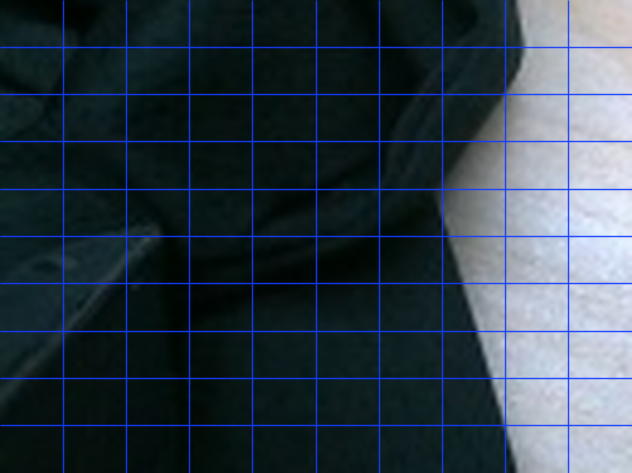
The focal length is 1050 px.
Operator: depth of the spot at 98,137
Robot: 0.107 meters
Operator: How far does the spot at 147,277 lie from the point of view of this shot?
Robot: 0.093 meters
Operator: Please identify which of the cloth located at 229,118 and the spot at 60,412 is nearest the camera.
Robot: the spot at 60,412
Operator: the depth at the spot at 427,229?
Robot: 0.106 meters
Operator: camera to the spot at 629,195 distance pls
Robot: 0.118 meters
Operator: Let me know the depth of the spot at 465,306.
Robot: 0.105 meters
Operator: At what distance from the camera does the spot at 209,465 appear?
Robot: 0.099 meters
